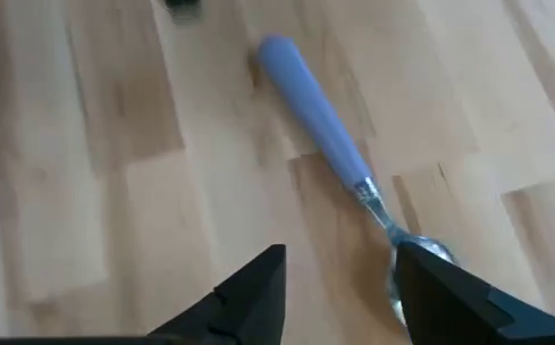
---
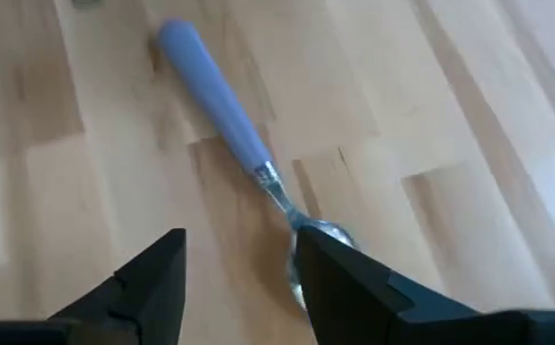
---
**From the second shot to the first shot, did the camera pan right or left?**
left

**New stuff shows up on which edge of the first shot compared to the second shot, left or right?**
left

